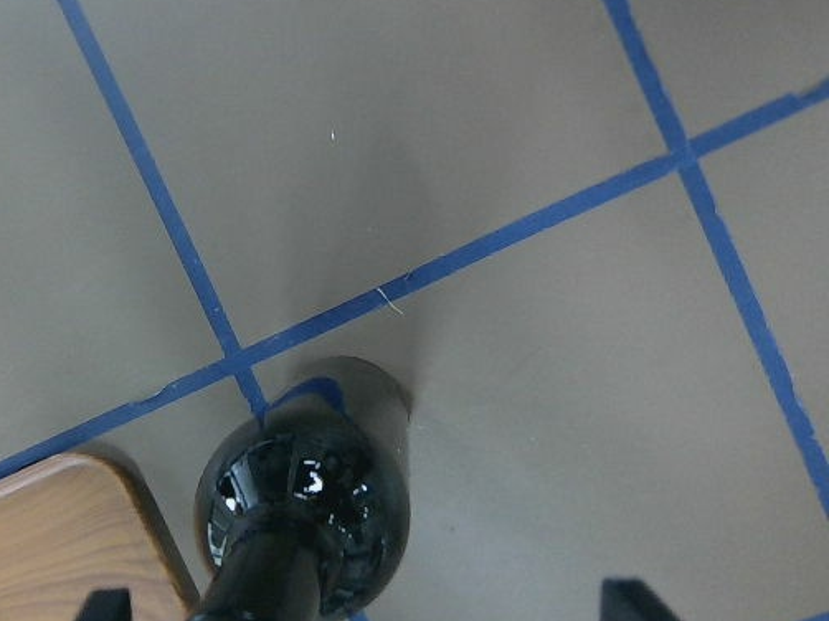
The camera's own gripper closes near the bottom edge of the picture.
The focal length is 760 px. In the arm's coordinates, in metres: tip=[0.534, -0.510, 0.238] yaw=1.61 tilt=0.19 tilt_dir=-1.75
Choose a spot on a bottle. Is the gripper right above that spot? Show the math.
Bottle: at (307, 517)
Where the gripper would land: (393, 479)
Gap right in the picture ≈ -0.023 m
Gap up in the picture ≈ -0.004 m
Picture right, in the arm's axes = (cos(yaw), sin(yaw)) = (cos(1.61), sin(1.61)) = (-0.039, 0.999)
Picture up, in the arm's axes = (-sin(yaw), cos(yaw)) = (-0.999, -0.039)
Move = gap right × picture right + gap up × picture up = -0.023 × (-0.039, 0.999) + (-0.004) × (-0.999, -0.039) = (0.005, -0.023) m
Target = tip + move = (0.534, -0.510) + (0.005, -0.023) = (0.539, -0.533) m
Length of the move = √(0.005² + (-0.023)²) = 0.024 m
Lined up (within 0.02 m)? 0.024 ≥ 0.02, so no
